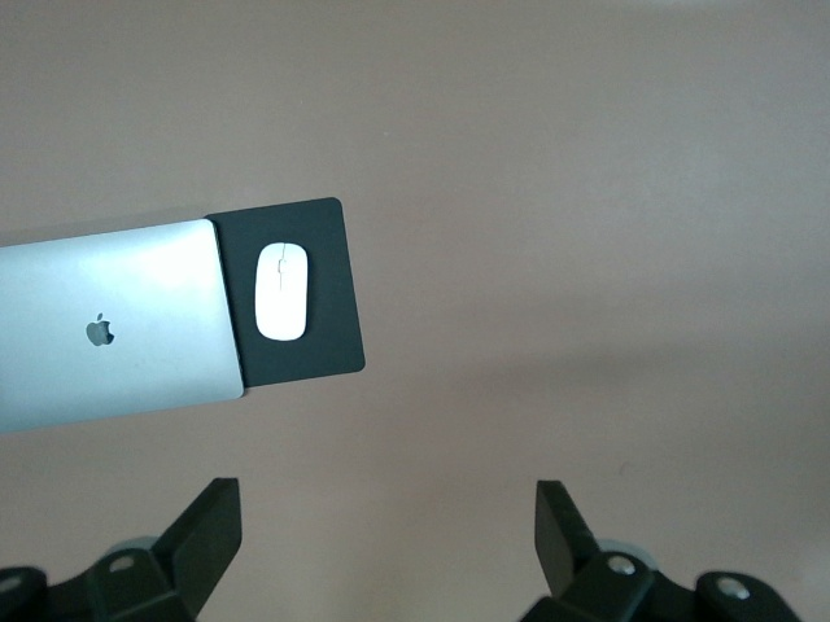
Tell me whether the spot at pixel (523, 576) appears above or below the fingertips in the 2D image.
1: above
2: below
2
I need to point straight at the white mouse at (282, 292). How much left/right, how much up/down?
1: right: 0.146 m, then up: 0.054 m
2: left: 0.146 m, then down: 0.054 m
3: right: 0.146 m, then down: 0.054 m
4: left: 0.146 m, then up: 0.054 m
4
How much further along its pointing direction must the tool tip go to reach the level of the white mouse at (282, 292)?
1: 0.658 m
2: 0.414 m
2
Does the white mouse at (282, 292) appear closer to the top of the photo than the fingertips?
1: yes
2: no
1
